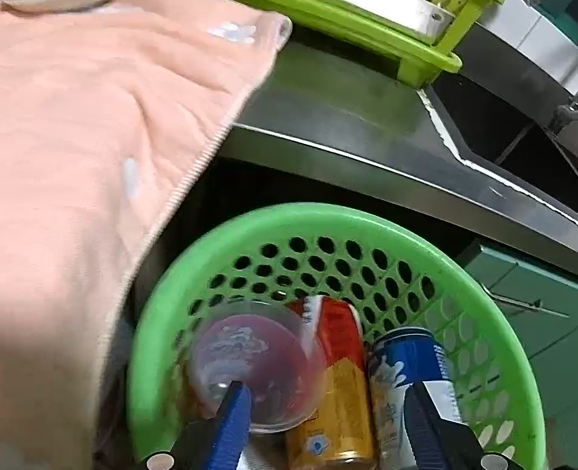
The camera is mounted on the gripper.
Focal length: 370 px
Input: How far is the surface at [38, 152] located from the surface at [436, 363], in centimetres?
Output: 29 centimetres
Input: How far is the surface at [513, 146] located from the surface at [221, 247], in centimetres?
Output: 81 centimetres
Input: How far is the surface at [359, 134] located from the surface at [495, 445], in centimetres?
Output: 27 centimetres
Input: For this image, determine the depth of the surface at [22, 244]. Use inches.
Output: 5 inches
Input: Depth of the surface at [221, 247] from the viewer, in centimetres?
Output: 22 centimetres
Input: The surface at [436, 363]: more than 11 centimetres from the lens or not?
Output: yes
